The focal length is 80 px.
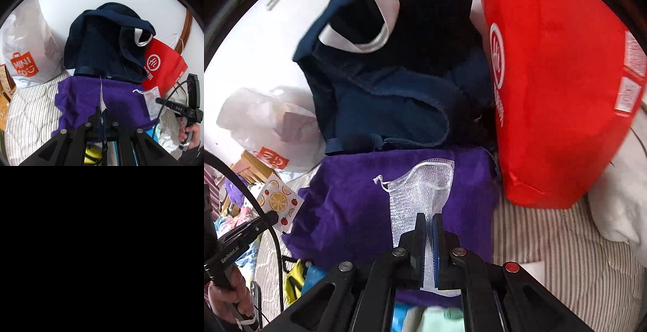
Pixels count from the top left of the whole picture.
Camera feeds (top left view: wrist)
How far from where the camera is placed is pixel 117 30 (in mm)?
216

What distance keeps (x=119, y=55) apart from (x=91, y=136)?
337 mm

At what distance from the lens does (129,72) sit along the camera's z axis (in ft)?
1.094

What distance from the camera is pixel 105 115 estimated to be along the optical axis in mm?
98

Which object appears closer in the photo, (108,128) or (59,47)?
(108,128)

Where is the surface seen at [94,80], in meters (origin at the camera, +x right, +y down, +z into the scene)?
(-0.022, -0.030, 0.282)

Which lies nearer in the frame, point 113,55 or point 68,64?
point 68,64

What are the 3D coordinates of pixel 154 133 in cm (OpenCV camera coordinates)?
(16.9, 13.8, 17.1)

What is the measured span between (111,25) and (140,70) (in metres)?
0.221

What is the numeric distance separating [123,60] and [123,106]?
202 mm

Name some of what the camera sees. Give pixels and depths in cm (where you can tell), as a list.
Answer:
- striped bed (29, 115)
- white Miniso bag (28, 53)
- purple towel (81, 99): 24.7 cm
- thin white packet (101, 94)
- dark navy bag (106, 51): 30.3 cm
- pouch (151, 100): 21.3 cm

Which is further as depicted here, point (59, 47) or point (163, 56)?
point (59, 47)

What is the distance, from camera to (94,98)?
265mm

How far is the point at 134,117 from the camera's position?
0.831 ft

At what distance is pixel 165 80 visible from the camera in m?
0.248

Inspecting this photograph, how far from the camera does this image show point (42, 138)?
135mm

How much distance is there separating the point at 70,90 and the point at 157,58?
1.268 feet

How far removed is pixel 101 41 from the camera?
0.883 ft
